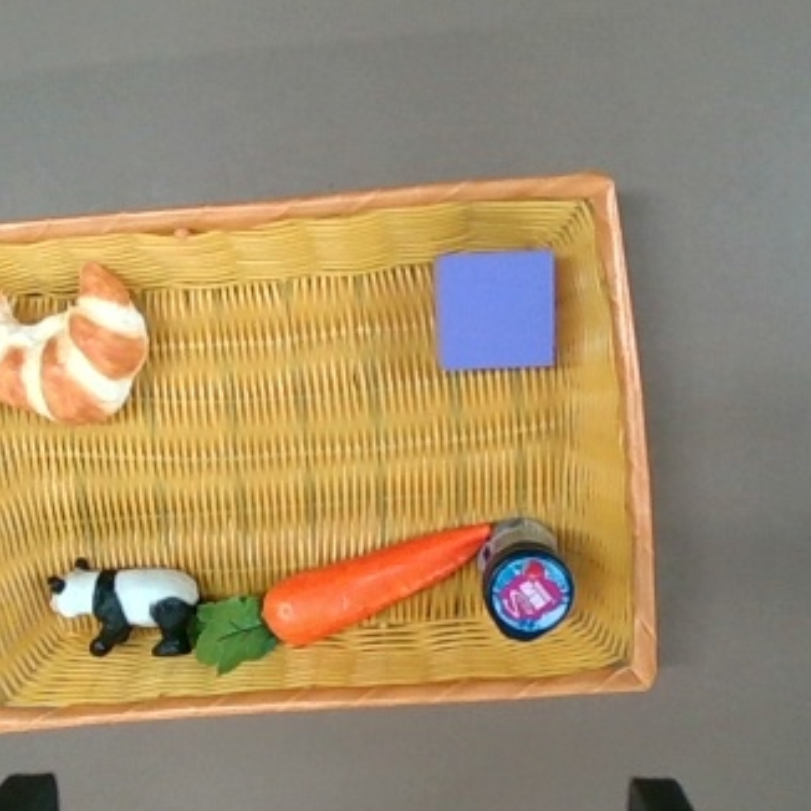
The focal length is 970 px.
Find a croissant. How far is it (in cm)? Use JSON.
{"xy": [65, 366], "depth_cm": 53.1}
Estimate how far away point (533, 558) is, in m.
0.50
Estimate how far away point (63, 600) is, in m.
0.57
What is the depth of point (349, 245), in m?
0.54
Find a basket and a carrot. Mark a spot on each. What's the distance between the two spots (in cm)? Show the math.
Basket: pixel (292, 434), depth ~ 58.1 cm
Carrot: pixel (314, 603), depth ~ 55.9 cm
Difference in the image plane ~ 10.0 cm
Depth difference = 58.1 - 55.9 = 2.2 cm
Total distance = sqrt(difference in the image plane**2 + depth difference**2) = sqrt(10.0**2 + 2.2**2) = 10.2 cm
